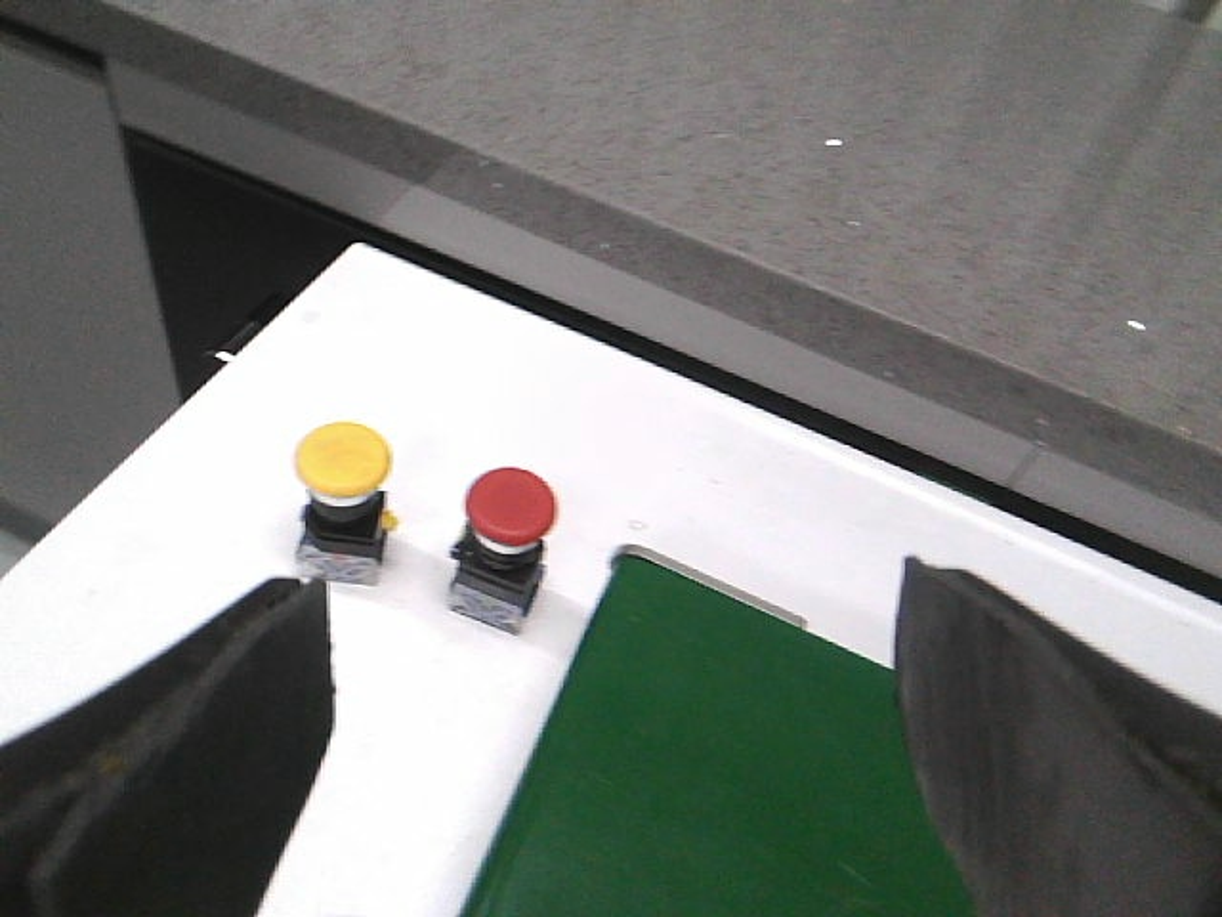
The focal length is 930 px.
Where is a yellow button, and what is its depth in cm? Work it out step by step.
Location: (340, 457)
Endpoints: (296, 460), (390, 460)
Apparent span = 390 - 296 = 94 px
Real span ≈ 3.6 cm
Distance = focal length × real span / apparent span = 930 × 3.6 / 94 = 35.6 cm
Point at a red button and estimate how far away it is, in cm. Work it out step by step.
Location: (510, 501)
Endpoints: (466, 507), (554, 507)
Apparent span = 554 - 466 = 88 px
Real span ≈ 3.6 cm
Distance = focal length × real span / apparent span = 930 × 3.6 / 88 = 38.0 cm
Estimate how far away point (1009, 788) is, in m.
0.091
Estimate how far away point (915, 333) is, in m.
0.480
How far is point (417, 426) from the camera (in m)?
0.495
